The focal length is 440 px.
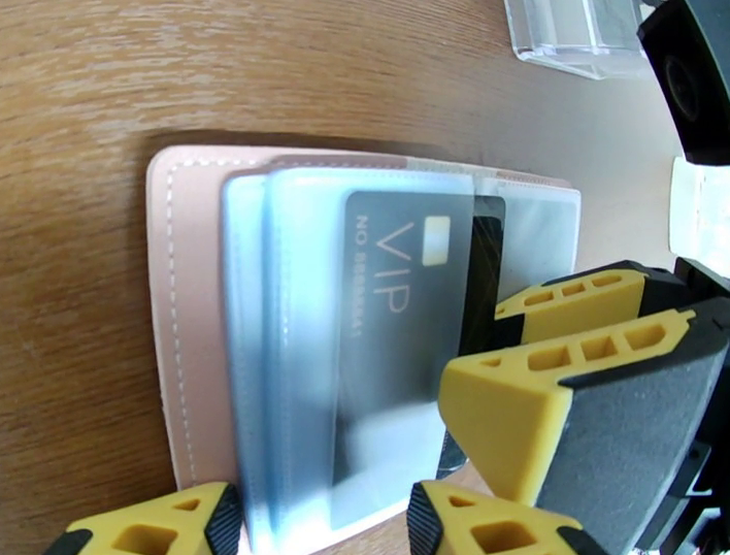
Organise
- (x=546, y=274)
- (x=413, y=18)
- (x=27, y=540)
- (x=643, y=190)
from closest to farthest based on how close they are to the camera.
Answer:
1. (x=27, y=540)
2. (x=413, y=18)
3. (x=546, y=274)
4. (x=643, y=190)

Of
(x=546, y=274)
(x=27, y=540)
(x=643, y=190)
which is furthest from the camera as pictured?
(x=643, y=190)

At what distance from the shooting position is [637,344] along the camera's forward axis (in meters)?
0.080

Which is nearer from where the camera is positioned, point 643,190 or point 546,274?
point 546,274

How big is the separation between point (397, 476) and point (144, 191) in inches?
3.57

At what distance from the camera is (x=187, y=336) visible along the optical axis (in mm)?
71

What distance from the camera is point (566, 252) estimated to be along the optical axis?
14.4cm

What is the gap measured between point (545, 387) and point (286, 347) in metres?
0.049

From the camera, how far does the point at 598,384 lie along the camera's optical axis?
6.9cm

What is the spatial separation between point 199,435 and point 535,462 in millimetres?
66

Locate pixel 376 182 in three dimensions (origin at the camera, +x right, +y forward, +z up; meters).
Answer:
(0.002, 0.078, 0.017)

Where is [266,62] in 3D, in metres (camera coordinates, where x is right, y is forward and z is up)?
(-0.018, 0.075, 0.042)

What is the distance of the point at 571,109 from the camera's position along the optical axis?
0.534ft

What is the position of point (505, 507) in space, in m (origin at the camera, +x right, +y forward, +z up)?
(0.029, 0.073, -0.045)

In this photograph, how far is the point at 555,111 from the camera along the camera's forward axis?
152 millimetres

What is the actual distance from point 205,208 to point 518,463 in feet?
0.248

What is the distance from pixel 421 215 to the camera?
0.087 metres

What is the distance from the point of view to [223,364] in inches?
2.99

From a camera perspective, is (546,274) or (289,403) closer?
(289,403)

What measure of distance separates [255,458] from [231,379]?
0.062ft

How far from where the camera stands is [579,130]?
0.560 ft

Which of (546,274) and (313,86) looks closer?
(313,86)

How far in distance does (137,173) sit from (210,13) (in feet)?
0.109
